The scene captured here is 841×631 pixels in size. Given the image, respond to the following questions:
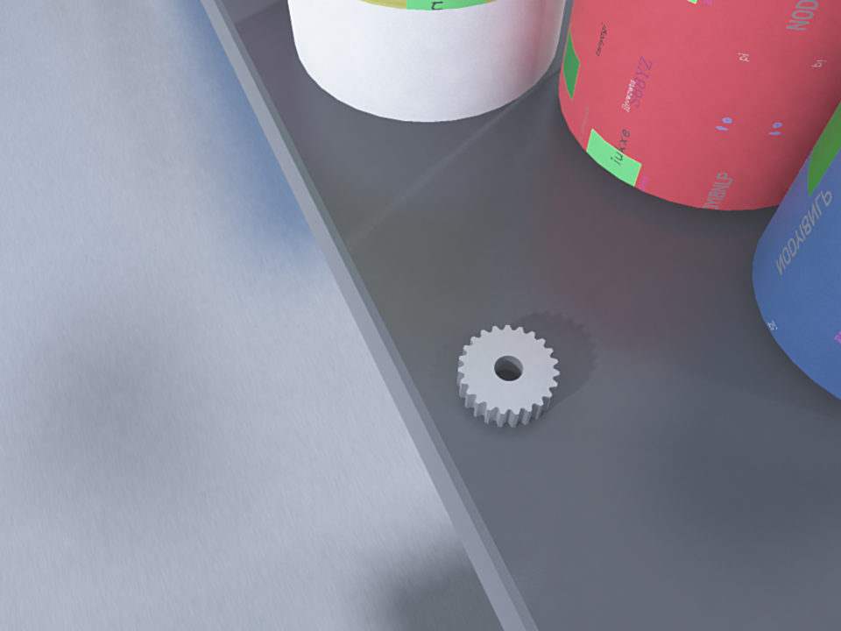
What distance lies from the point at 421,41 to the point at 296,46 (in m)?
0.059

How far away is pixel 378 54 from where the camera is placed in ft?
0.736

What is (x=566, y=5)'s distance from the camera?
272mm

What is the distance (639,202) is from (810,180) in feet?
0.186

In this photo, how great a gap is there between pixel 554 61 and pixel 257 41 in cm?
9.7

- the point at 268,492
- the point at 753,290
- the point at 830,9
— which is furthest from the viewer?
the point at 268,492

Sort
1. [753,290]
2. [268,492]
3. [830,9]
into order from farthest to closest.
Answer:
[268,492]
[753,290]
[830,9]

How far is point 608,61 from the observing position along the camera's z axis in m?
0.201

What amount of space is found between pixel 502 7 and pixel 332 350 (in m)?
0.778

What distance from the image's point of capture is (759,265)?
0.201m

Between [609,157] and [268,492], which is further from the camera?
[268,492]

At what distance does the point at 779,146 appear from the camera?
196mm

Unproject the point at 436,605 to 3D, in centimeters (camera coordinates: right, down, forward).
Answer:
(1.7, 29.6, 81.4)

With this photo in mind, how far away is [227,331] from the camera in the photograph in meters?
0.986

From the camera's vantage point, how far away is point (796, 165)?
20.4 cm

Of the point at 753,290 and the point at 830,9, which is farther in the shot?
the point at 753,290

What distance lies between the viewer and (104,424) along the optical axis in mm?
921

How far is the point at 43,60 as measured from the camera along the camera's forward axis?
124.8 centimetres

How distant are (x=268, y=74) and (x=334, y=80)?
26mm

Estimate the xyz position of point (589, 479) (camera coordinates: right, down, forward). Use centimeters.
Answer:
(3.9, 3.8, 18.3)

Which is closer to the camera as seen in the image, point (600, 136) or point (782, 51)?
point (782, 51)

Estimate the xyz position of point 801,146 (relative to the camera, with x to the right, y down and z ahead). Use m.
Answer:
(0.095, -0.042, 0.198)

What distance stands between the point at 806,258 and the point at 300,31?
0.158m
